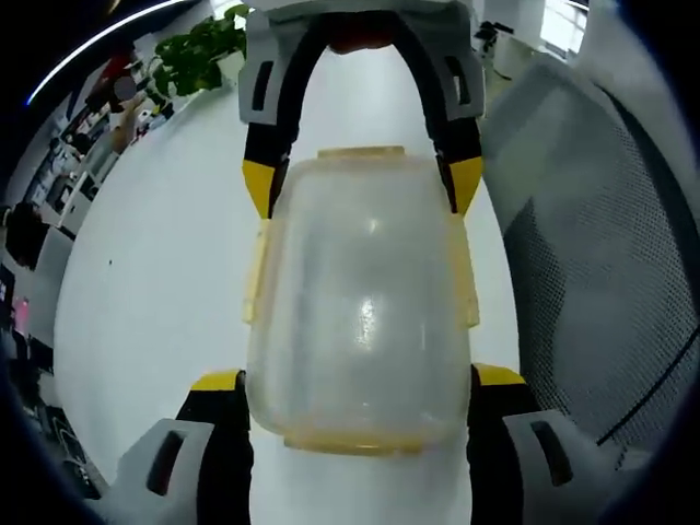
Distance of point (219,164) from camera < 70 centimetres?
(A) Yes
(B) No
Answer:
(A) Yes
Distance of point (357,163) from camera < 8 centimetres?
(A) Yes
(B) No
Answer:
(B) No
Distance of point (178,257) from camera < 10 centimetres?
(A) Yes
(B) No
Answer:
(B) No
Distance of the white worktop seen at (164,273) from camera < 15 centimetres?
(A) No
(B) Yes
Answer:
(A) No
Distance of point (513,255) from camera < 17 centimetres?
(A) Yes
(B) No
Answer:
(B) No
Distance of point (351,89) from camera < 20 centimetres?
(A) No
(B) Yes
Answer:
(A) No
